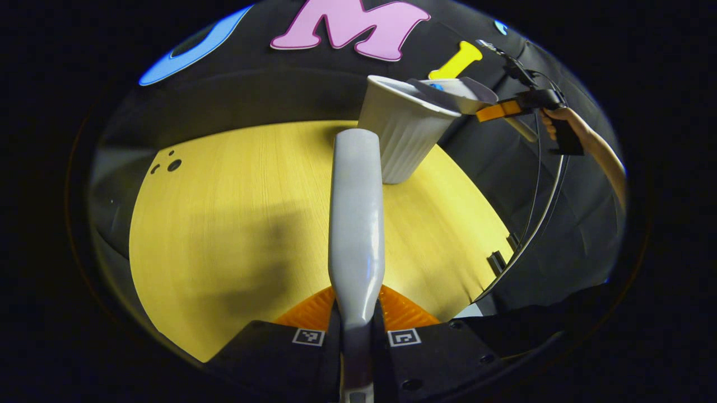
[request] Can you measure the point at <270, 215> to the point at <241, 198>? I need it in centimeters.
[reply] 6.4 centimeters.
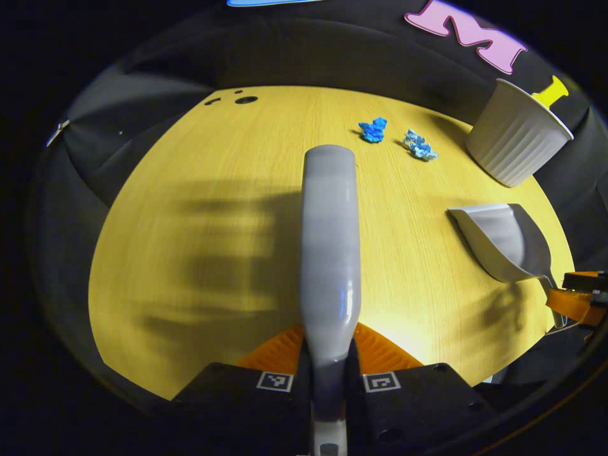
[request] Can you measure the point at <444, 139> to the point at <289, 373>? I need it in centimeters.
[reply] 52.6 centimeters.
